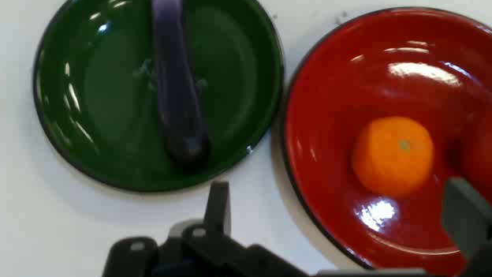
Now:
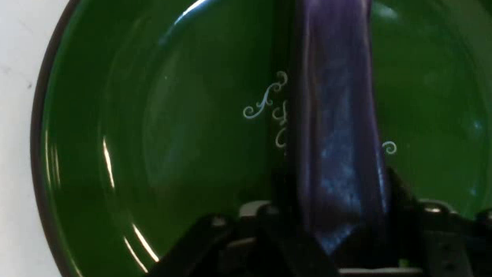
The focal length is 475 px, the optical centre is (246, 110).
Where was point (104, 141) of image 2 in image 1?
[65, 89]
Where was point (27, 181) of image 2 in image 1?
[30, 112]
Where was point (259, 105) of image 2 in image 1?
[140, 68]
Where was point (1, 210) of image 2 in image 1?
[17, 126]
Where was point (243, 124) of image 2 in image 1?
[132, 77]
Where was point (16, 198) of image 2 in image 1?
[24, 120]
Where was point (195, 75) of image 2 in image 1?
[109, 57]
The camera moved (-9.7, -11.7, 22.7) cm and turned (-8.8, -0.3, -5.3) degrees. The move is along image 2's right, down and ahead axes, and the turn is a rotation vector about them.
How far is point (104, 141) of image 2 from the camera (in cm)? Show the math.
In image 1: (65, 89)
Lens distortion: small
Without the rotation = (65, 89) rotated by (8.8, 0.3, 5.3) degrees = (70, -2)
Parallax in y = -2 - 141 = -143 px
Pixels from centre = -2 - 110 = -112 px
Depth = (focal length · move down - pixels from centre · move ahead) / parallax = (475 · (-11.7) - (-112) · 22.7) / (-143) = (-5557.5 - (-2542.4)) / (-143) = -3015.1 / (-143) = 21.1 cm
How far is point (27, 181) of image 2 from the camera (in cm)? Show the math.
In image 1: (30, 112)
Lens distortion: small
Without the rotation = (30, 112) rotated by (8.8, 0.3, 5.3) degrees = (34, 18)
Parallax in y = 18 - 181 = -163 px
Pixels from centre = 18 - 110 = -92 px
Depth = (focal length · move down - pixels from centre · move ahead) / parallax = (475 · (-11.7) - (-92) · 22.7) / (-163) = (-5557.5 - (-2088.4)) / (-163) = -3469.1 / (-163) = 21.3 cm
